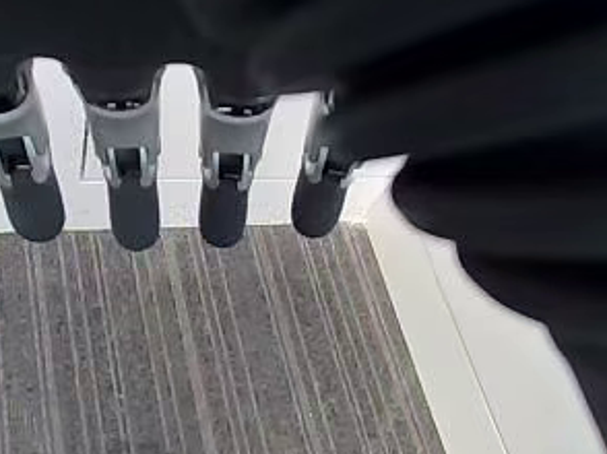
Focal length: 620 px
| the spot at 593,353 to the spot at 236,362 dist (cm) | 62.6 |
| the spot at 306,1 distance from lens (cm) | 6.4 |
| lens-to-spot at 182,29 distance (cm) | 7.8 |
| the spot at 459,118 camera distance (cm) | 7.0 |
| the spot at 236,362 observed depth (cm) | 67.9 |
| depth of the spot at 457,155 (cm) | 7.7 |
